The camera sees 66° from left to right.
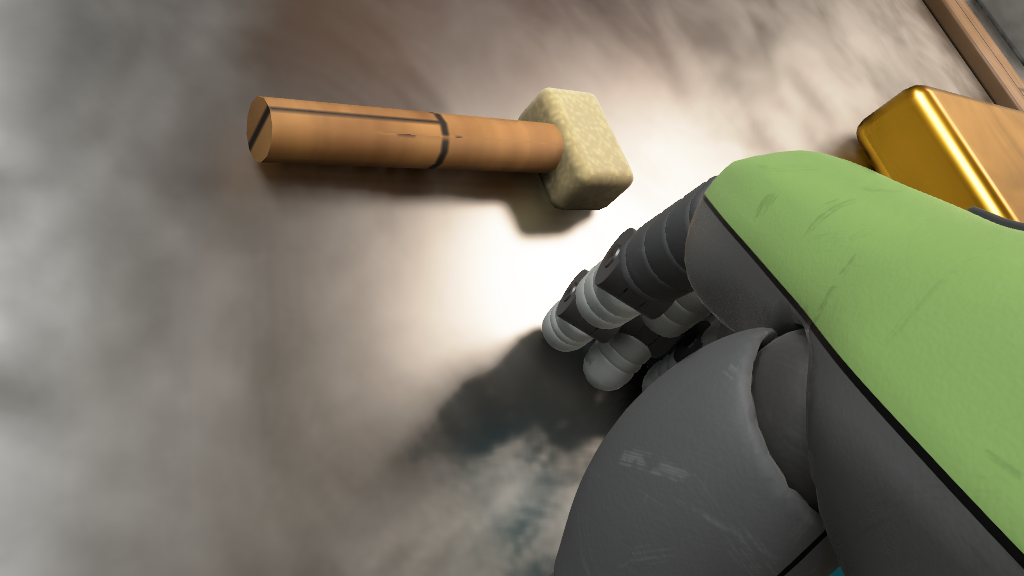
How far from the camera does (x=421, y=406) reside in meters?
0.189

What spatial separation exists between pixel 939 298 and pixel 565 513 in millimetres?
141

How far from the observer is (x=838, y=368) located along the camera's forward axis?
0.076 m

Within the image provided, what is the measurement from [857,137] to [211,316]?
0.382 m

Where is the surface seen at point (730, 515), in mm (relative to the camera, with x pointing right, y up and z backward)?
(24, -25, -86)

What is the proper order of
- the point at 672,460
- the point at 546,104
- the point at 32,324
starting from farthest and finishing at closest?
the point at 546,104, the point at 32,324, the point at 672,460

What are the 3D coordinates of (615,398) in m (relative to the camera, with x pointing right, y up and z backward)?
(0.030, -0.032, -0.228)

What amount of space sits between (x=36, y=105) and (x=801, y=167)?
15.8cm

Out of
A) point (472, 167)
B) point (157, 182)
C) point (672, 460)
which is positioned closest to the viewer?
point (672, 460)

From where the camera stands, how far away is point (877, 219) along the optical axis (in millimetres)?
91

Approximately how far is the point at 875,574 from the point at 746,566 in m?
0.020

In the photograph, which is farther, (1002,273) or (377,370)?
(377,370)

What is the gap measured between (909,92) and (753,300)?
14.63 inches

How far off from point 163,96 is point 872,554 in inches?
7.19

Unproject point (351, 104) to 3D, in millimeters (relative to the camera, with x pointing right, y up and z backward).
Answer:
(-46, 53, -226)

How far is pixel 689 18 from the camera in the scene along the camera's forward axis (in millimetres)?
393

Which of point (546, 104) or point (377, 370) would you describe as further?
point (546, 104)

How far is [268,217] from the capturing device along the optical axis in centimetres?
19.1

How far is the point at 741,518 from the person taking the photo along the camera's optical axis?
0.279 feet

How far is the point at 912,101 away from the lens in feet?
1.346

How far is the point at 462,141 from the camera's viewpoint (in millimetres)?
222

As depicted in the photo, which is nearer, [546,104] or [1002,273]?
[1002,273]

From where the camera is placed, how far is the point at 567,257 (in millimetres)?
247
